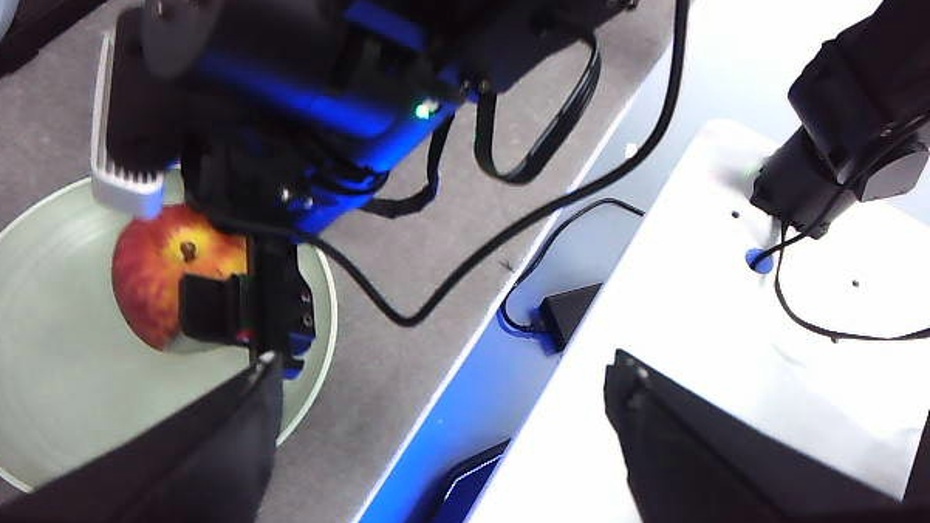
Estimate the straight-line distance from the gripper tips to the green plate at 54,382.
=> Roughly 0.335 m.
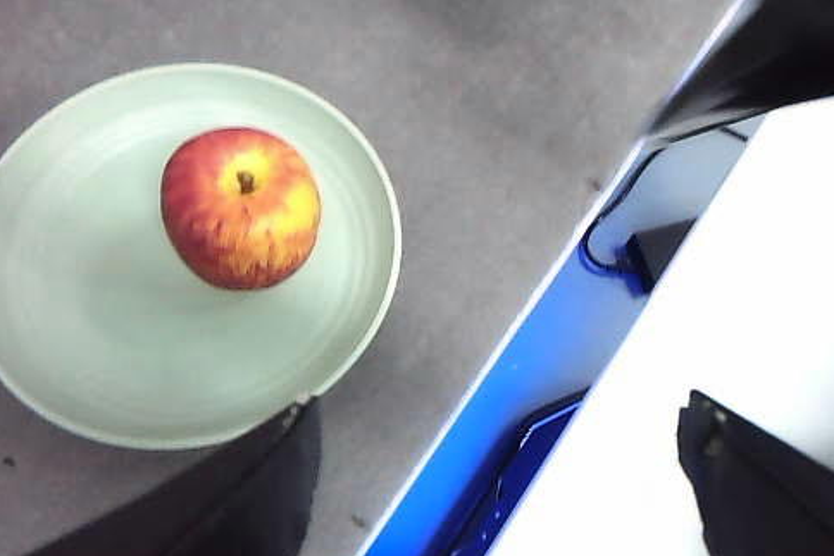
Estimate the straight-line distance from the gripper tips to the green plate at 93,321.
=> Roughly 0.315 m.
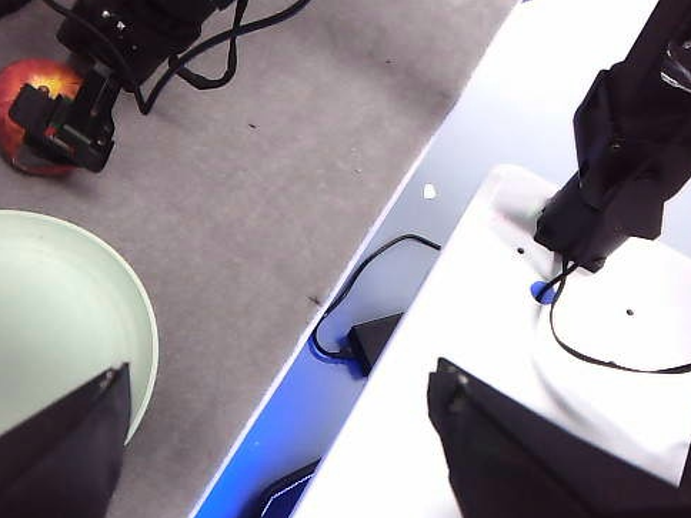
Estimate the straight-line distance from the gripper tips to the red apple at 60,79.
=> Roughly 0.373 m.
